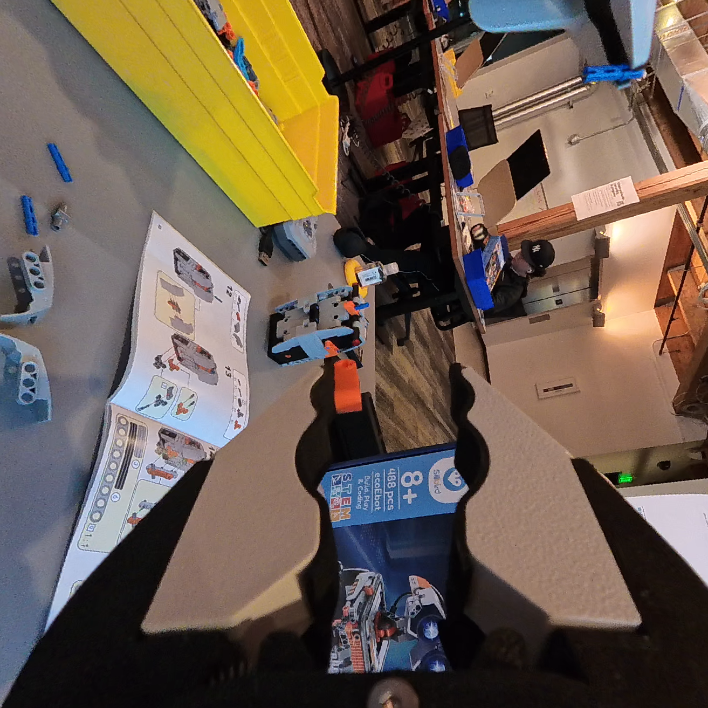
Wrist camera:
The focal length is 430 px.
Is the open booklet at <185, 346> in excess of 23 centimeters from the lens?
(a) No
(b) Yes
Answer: b
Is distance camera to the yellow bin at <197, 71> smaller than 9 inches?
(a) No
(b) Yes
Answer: a
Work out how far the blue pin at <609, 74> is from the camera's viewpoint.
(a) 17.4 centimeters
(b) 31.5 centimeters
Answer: a
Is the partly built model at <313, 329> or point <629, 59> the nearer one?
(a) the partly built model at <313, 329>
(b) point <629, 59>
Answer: b
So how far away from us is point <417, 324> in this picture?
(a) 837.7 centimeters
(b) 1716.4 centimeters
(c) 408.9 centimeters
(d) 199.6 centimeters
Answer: c
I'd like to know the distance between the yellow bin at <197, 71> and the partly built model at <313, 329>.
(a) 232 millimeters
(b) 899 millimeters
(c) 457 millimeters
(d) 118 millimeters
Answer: a
